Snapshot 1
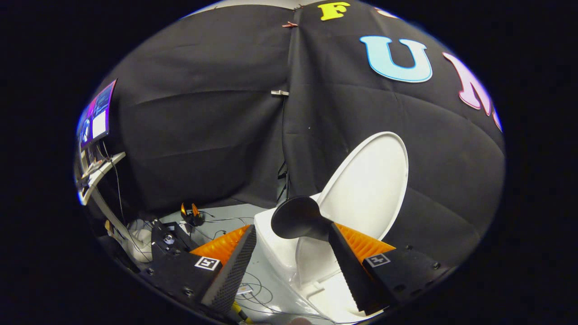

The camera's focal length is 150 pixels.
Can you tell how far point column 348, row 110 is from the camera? 643 mm
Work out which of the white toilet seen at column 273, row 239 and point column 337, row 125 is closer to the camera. The white toilet seen at column 273, row 239
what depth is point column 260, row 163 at 970 mm
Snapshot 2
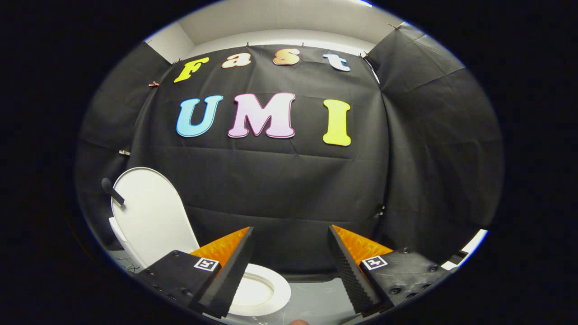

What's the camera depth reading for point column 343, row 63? 1000 mm
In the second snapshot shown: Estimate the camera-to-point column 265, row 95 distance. 817 mm
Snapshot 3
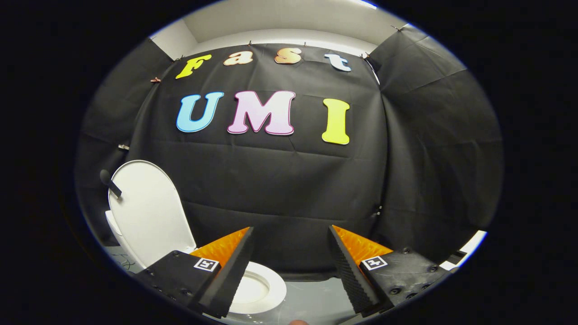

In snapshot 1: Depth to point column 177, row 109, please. 545 mm
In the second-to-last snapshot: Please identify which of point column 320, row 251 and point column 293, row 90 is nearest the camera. Point column 320, row 251
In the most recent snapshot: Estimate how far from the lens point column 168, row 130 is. 696 mm
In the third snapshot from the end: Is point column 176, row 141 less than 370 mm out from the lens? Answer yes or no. No
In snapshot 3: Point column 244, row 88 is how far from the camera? 798 mm
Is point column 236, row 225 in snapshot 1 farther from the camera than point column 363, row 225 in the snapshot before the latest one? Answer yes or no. Yes
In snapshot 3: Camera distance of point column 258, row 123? 766 mm
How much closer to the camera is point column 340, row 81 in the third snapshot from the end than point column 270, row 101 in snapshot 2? 193 mm
